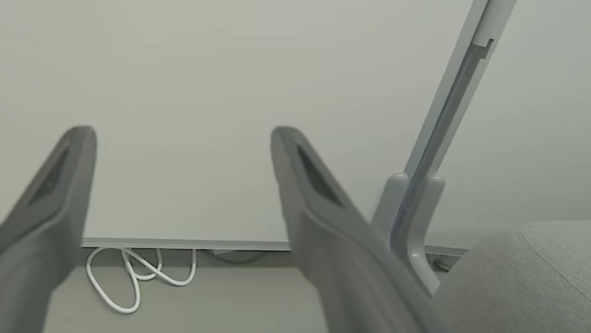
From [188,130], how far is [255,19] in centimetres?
19.9

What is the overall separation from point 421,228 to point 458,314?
0.358 meters

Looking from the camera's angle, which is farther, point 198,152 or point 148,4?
point 198,152

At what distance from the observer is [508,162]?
39.22 inches

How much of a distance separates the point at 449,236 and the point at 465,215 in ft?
0.184

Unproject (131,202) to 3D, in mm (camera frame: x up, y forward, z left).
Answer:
(-62, 754, 268)

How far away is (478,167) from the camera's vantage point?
0.979m

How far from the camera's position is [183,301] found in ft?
2.679

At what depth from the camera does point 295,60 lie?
2.367 ft

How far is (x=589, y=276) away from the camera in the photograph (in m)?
0.567

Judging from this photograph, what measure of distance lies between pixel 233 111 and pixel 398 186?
361 mm

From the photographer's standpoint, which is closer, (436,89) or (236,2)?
(236,2)

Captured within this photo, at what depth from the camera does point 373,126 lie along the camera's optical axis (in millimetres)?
841

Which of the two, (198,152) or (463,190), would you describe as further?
(463,190)

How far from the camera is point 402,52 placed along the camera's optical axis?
30.76 inches

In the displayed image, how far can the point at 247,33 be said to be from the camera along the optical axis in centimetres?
67.2

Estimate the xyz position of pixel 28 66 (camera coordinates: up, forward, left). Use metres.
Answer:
(0.134, 0.582, 0.365)
